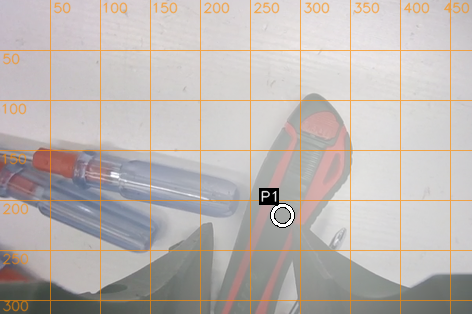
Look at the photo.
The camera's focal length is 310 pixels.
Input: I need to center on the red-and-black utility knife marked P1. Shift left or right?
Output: right
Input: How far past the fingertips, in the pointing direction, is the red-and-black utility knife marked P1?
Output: 0.6 centimetres
